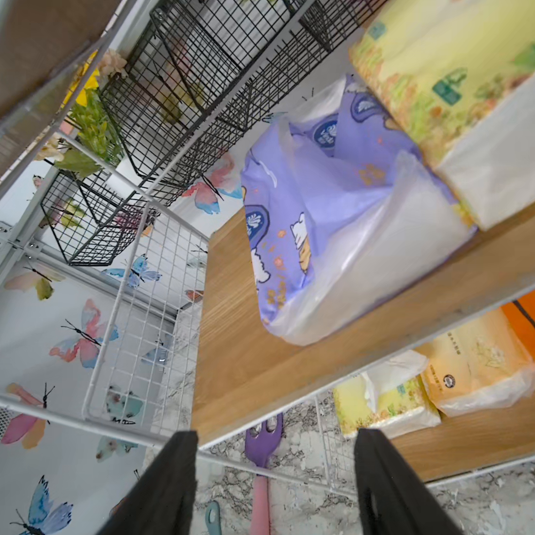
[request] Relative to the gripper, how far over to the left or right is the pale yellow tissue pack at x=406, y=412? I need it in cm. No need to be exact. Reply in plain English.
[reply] The left/right gap between the gripper fingers and the pale yellow tissue pack at x=406, y=412 measures 13 cm to the right.
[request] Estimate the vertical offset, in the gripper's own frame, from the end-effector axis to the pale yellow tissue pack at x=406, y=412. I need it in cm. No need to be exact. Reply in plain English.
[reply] The TCP, moving up or down in the gripper frame to center on the pale yellow tissue pack at x=406, y=412, needs to go 17 cm down.
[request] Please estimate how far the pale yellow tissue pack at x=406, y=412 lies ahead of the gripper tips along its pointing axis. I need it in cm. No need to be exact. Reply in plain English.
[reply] Moving straight along its axis, the tool tip reaches the level of the pale yellow tissue pack at x=406, y=412 after 16 cm.
